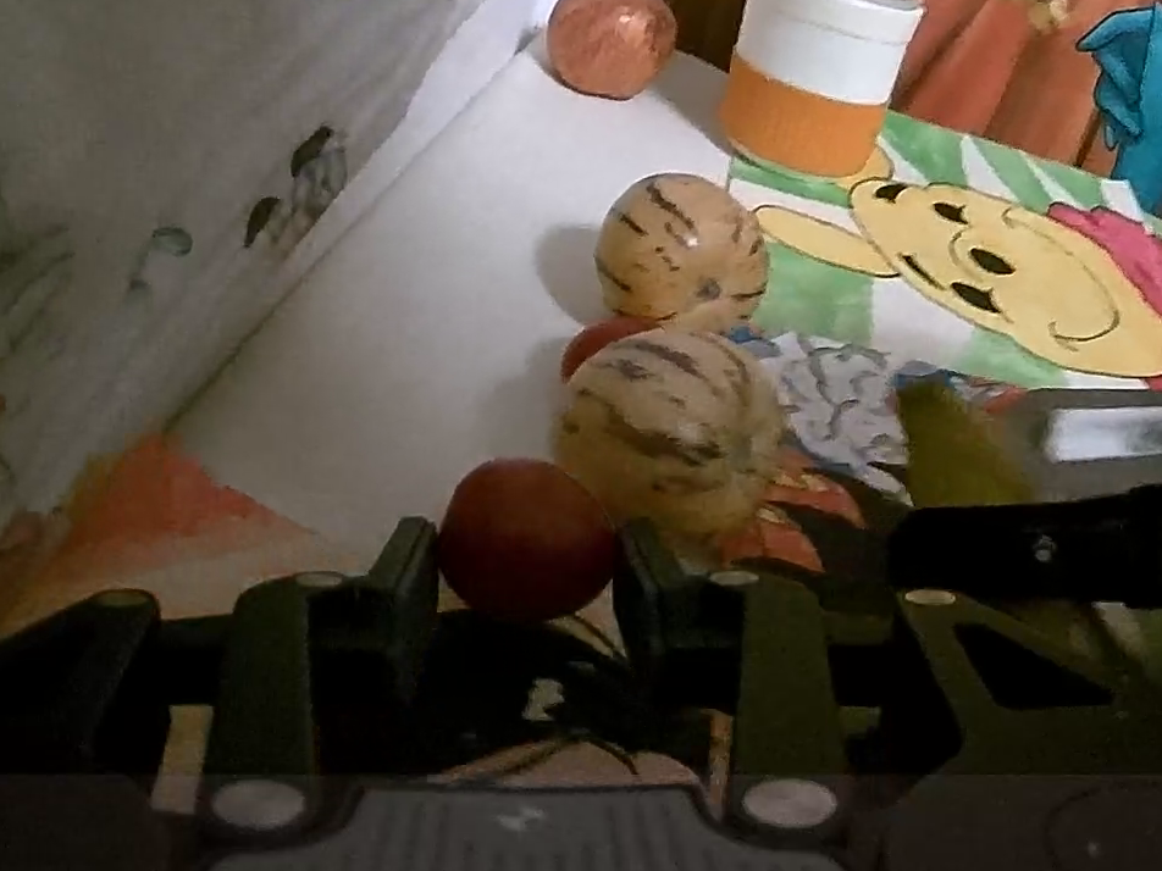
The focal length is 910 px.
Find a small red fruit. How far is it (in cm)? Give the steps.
Location: (525, 547)
Endpoints: (456, 488), (591, 601)
Size in pixels = √((591 − 456)² + (601 − 488)²) = 176 px
Actual size ≈ 2.9 cm
Depth = focal length × actual size ÷ size in pixels = 910 × 2.9 ÷ 176 = 15.0 cm
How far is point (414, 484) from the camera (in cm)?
21.1
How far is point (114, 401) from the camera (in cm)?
14.5
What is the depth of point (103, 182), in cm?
11.5
